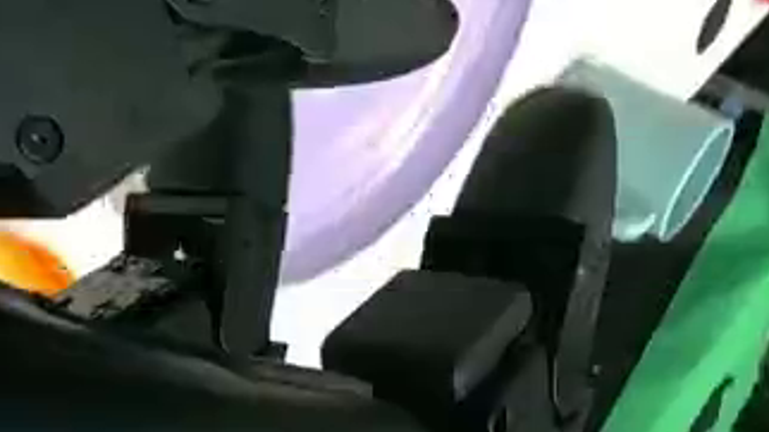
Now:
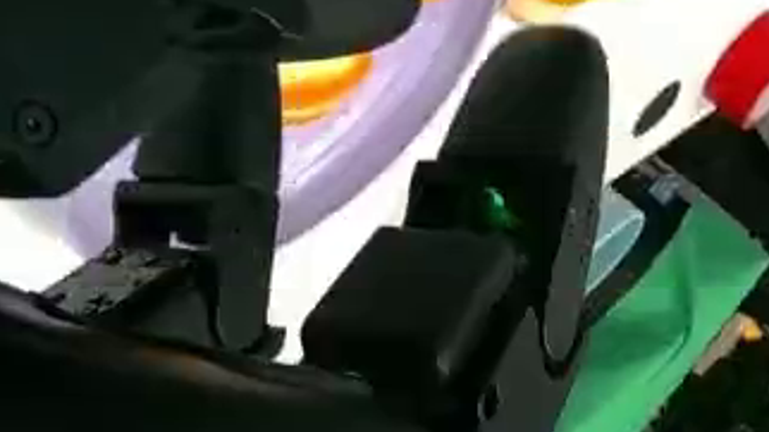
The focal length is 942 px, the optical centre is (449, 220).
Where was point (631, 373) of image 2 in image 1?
[743, 294]
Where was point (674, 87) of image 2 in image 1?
out of view
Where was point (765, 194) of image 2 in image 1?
out of view
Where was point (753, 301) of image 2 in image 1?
out of view
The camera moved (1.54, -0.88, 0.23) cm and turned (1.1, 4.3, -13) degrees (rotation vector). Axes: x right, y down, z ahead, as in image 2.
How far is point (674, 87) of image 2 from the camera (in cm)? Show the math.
Same point in image 1: out of view, so can't triangulate
Depth by eye ≈ 75.2 cm
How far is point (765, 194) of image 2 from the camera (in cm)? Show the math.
Same point in image 1: out of view, so can't triangulate
Depth by eye ≈ 144.6 cm
